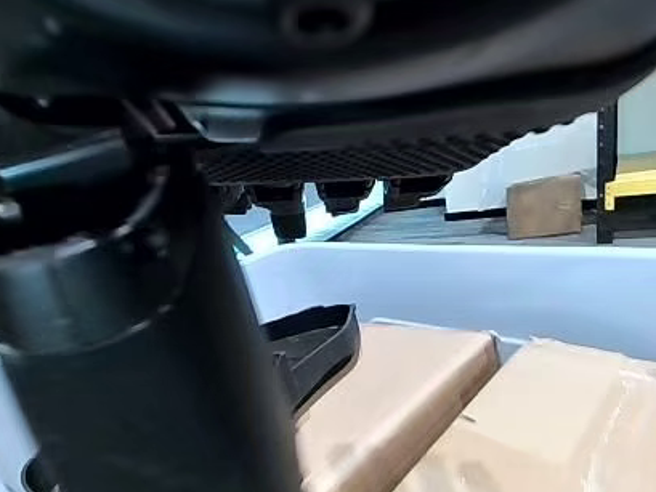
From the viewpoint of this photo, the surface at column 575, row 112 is 2.7 inches away.
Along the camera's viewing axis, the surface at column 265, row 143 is 2.5 inches out.
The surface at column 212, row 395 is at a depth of 2.5 inches.
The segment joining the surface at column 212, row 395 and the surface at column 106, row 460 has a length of 0.6 inches.
